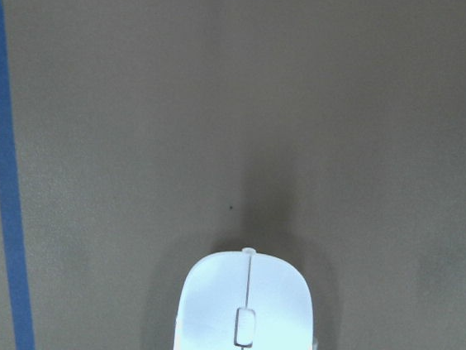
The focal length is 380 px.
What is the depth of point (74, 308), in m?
0.198
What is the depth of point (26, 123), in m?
0.180
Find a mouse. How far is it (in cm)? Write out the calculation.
Location: (245, 299)
Edges: (180, 298), (311, 298)
Apparent size = 311 - 180 = 131 px
Physical size ≈ 5.7 cm
Depth = focal length * physical size / apparent size = 380 * 5.7 / 131 = 16.5 cm
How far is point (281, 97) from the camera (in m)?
0.168
